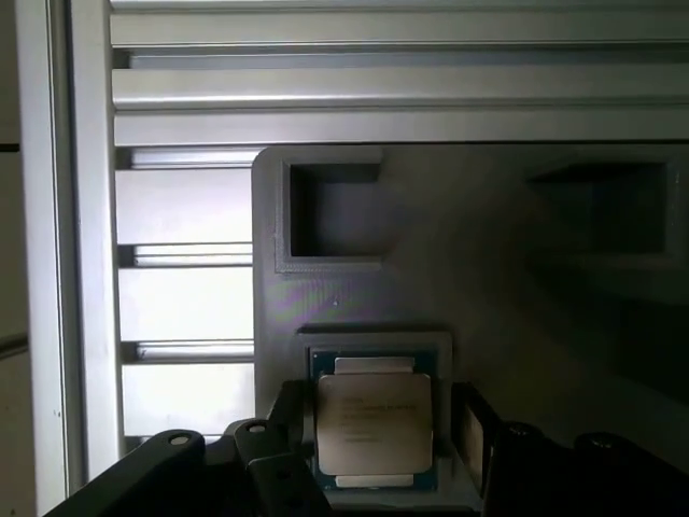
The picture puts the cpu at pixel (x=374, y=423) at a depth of 15.4 cm.
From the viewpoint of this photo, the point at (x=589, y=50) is 17.1 cm away.
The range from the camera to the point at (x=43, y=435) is 17.2 cm.
